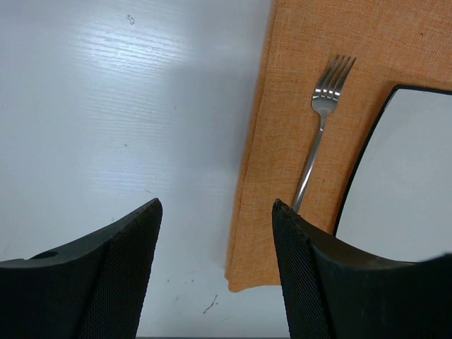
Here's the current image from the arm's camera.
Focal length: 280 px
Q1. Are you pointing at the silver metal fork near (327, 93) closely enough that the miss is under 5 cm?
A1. Nope

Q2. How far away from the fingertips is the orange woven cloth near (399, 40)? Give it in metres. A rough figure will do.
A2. approx 0.24 m

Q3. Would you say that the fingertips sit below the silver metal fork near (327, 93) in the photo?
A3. Yep.

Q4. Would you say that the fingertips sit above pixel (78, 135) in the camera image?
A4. Nope.

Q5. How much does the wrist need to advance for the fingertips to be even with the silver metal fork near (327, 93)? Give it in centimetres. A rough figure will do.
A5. 15 cm more.

